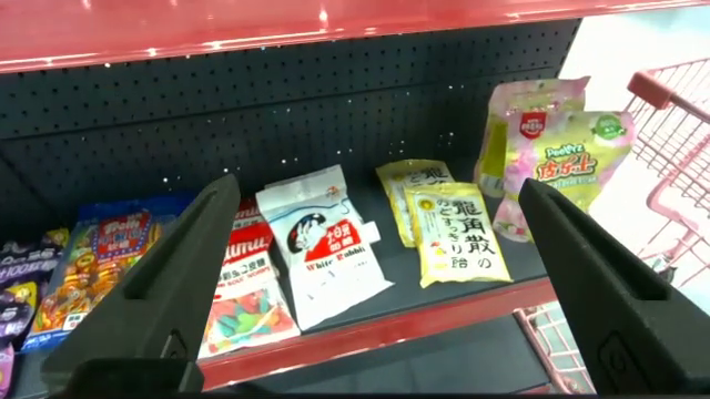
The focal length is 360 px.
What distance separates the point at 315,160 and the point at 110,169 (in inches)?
12.71

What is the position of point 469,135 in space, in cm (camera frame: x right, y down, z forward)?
(22.2, -13.5, 70.1)

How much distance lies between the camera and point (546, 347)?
862mm

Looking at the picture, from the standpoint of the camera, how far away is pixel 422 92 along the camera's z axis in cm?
61.6

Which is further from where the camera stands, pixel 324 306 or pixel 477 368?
pixel 477 368

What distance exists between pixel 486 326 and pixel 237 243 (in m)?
0.67

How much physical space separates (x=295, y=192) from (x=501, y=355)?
64.4 centimetres

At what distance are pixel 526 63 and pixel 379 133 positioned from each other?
28.0 centimetres

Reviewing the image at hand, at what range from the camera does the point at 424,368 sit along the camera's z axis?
2.737 ft

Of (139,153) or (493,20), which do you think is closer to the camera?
(493,20)

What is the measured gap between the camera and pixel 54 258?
1.765 ft

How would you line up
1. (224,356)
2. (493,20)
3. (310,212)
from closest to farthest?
(493,20)
(224,356)
(310,212)

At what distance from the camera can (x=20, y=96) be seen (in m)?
0.47

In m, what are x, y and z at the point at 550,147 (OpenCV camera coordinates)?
(0.267, -0.079, 0.496)

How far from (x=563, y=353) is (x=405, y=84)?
0.72 metres

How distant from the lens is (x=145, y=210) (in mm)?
577

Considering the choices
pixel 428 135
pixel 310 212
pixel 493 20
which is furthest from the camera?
pixel 428 135

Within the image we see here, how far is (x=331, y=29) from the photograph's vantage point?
189mm

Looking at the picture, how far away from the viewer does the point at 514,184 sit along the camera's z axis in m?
0.52

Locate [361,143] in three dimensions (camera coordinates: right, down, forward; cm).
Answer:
(1.1, -11.1, 65.0)

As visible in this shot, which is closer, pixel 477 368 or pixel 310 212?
pixel 310 212

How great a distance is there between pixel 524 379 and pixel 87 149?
0.96 metres

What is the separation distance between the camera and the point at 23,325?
1.535 ft
